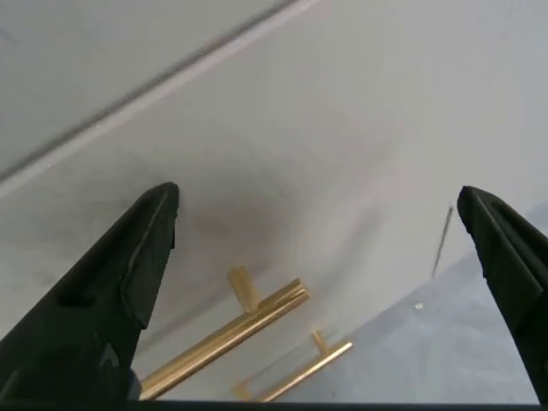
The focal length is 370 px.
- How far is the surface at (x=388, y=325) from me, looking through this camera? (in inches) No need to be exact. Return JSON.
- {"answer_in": 23}
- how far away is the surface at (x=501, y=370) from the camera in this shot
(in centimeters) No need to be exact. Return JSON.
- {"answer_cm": 51}
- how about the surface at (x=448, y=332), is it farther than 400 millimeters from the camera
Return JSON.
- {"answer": true}
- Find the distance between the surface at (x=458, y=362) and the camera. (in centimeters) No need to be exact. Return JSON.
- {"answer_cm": 53}
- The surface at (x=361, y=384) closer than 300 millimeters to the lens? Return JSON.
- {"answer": false}
